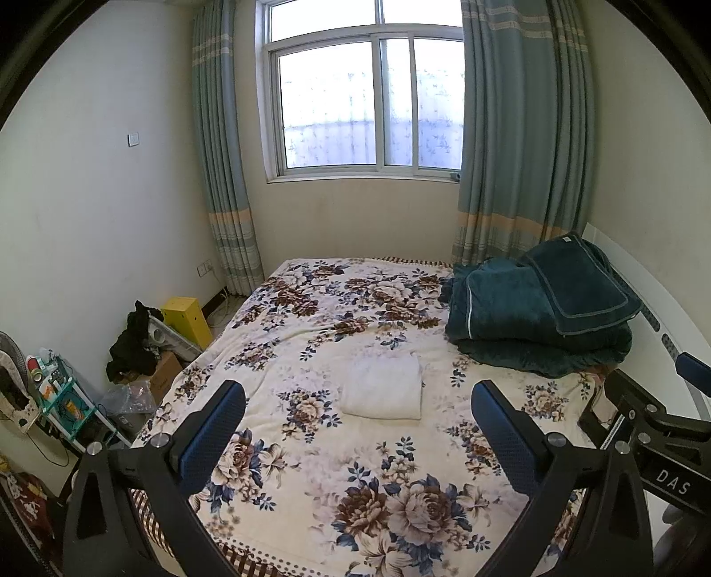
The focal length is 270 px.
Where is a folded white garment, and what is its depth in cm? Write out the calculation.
Pixel: (383, 387)
Endpoints: (343, 382), (421, 385)
Span in the image = √((421 − 343)² + (385 − 382)²) = 78 px
Actual span ≈ 27.2 cm
Depth = focal length × actual span ÷ span in the image = 270 × 27.2 ÷ 78 = 94.2 cm
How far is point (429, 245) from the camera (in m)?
1.731
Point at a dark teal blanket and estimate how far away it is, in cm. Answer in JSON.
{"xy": [533, 311], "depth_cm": 83.1}
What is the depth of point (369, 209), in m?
1.713
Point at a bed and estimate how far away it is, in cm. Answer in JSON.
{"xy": [311, 511], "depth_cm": 55.4}
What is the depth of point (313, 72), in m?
1.381
